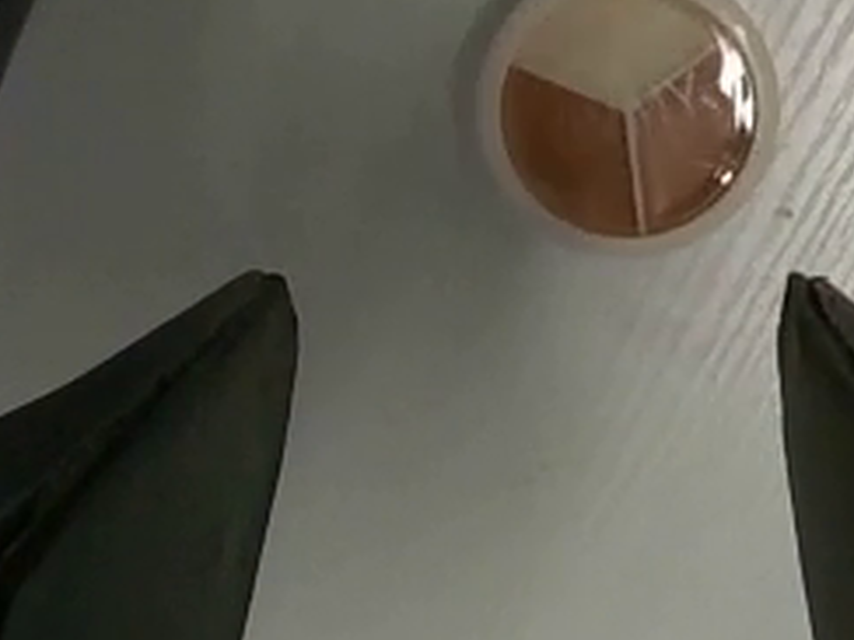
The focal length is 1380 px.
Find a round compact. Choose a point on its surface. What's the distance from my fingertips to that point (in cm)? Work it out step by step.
Where the fingertips would meet: pixel (534, 309), depth ≈ 14.9 cm
Round compact: pixel (628, 75), depth ≈ 22.2 cm
Forward = object depth - fingertip depth = 22.2 - 14.9 = 7.3 cm
Right of the fingertips ≈ 1.2 cm
Down from the fingertips ≈ -3.0 cm
Distance = √(forward² + right² + down²) = √(7.3² + 1.2² + (-3.0)²) = 8.0 cm
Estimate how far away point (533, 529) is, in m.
0.25
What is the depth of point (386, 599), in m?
0.26
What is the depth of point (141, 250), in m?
0.24
